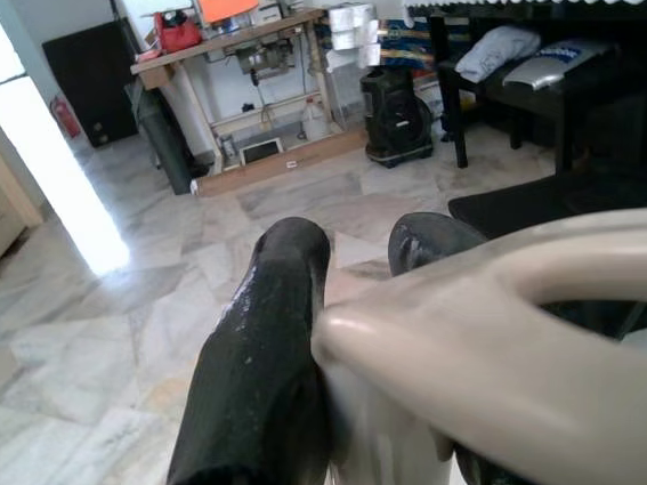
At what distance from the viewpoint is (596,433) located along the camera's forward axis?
0.068m

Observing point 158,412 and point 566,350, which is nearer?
point 566,350

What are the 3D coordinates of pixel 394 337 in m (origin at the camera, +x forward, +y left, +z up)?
(0.084, -0.013, -0.017)

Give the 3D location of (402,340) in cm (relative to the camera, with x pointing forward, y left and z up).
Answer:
(8.3, -1.4, -1.8)

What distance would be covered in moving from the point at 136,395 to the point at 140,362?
139 mm

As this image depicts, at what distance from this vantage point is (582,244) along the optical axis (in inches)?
4.04

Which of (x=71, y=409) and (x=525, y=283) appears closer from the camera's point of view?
(x=525, y=283)

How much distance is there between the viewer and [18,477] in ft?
3.847

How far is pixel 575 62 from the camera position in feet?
4.218

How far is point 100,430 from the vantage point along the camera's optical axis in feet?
4.063

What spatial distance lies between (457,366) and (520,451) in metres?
0.016

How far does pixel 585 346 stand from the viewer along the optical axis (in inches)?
3.09

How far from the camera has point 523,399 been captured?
0.239 feet

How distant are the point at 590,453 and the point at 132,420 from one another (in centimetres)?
137.6

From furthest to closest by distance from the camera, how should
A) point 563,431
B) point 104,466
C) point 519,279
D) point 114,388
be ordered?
point 114,388 > point 104,466 > point 519,279 > point 563,431

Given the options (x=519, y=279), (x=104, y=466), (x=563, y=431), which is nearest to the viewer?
(x=563, y=431)

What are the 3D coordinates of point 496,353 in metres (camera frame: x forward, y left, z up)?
(0.079, -0.030, -0.019)

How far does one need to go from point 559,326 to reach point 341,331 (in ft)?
0.132

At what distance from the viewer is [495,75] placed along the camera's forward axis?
1.486 meters

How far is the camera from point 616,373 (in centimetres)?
7.4

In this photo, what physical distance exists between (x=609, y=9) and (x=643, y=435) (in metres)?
1.364

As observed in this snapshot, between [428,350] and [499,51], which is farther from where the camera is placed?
[499,51]

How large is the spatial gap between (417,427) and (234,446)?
1.47 inches
